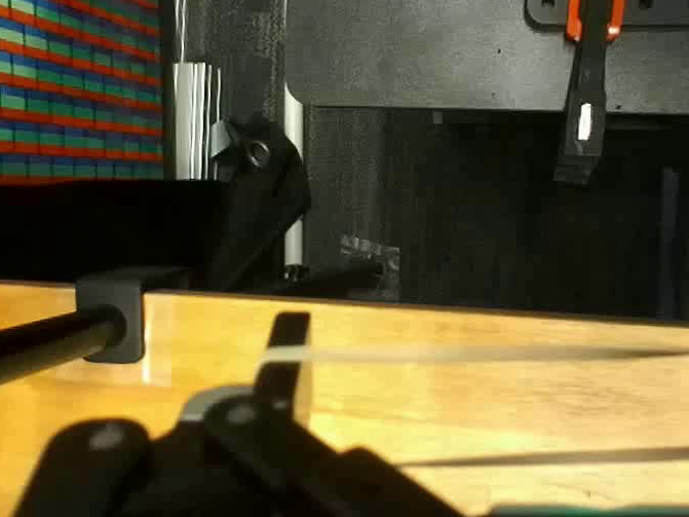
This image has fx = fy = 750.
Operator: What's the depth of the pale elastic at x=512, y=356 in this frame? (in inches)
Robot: 16.7 in
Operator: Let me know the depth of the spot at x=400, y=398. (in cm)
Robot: 44.7 cm
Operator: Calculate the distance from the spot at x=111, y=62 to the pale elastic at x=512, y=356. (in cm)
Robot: 95.2 cm
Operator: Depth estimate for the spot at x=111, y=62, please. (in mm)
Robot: 1178 mm
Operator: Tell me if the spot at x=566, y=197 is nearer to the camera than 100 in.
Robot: yes
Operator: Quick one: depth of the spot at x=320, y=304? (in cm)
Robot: 45.7 cm
